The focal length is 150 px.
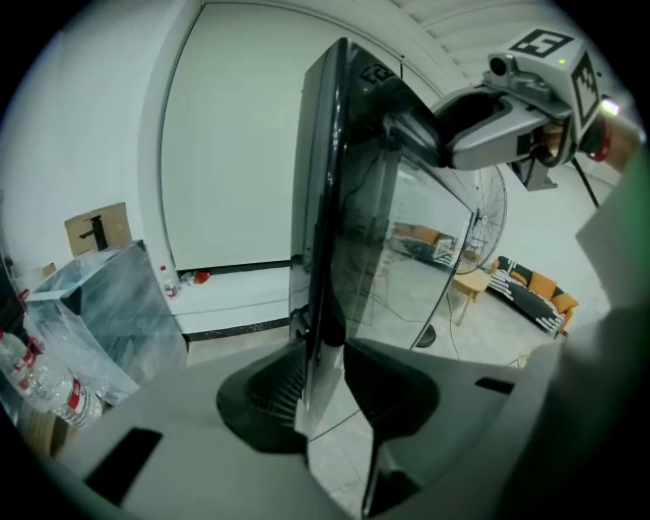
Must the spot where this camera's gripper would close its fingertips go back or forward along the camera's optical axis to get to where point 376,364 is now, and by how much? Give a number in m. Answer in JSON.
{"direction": "back", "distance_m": 0.044}

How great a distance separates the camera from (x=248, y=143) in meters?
0.73

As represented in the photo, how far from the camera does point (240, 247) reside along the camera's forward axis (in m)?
0.99

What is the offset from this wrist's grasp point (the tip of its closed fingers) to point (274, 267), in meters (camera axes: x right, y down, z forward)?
(-0.424, -0.006, 1.135)

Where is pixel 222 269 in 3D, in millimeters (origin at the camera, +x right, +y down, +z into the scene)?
(-783, 59, 1057)

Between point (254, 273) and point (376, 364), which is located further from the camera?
point (254, 273)

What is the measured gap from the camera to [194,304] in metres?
0.80

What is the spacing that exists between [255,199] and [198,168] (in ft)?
1.33

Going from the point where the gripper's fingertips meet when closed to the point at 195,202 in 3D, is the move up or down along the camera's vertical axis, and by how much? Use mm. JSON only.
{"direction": "up", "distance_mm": 418}

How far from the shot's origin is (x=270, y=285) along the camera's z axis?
1.06 meters

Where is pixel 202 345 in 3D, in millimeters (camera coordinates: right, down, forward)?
(-913, 629, 884)

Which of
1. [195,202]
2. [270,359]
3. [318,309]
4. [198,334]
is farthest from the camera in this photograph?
[198,334]

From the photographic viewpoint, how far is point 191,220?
2.530 feet

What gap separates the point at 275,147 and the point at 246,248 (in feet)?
2.29

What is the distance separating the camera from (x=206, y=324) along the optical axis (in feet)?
2.89

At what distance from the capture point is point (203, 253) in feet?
2.91

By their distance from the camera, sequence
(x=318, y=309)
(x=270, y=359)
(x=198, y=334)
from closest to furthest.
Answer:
(x=270, y=359)
(x=318, y=309)
(x=198, y=334)

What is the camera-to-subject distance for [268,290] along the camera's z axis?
1005 millimetres

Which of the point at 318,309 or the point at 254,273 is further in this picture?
the point at 254,273

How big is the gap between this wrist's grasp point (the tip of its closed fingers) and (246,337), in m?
1.24

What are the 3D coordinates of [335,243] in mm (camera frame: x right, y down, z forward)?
(6, -10, 79)

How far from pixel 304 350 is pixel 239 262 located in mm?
1114

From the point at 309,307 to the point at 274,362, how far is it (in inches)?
1.46

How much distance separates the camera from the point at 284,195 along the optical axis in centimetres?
96.8

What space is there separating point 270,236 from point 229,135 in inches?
27.73

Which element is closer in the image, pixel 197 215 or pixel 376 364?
pixel 376 364

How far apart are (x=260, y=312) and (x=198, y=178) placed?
0.97 m
